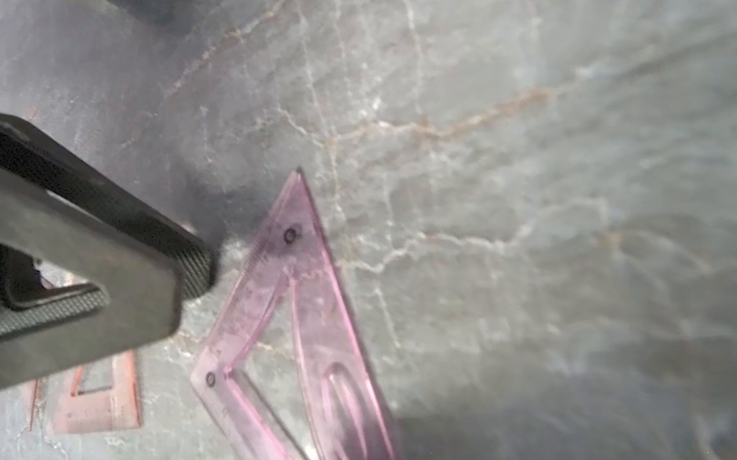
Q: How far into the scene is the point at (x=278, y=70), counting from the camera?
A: Approx. 4.7in
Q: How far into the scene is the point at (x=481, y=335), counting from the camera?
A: Approx. 3.4in
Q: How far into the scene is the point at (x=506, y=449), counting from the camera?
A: Approx. 3.2in
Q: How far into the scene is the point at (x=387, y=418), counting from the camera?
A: Approx. 3.7in
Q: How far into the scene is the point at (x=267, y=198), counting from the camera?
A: Approx. 4.7in
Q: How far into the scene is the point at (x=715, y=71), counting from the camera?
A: Approx. 2.9in
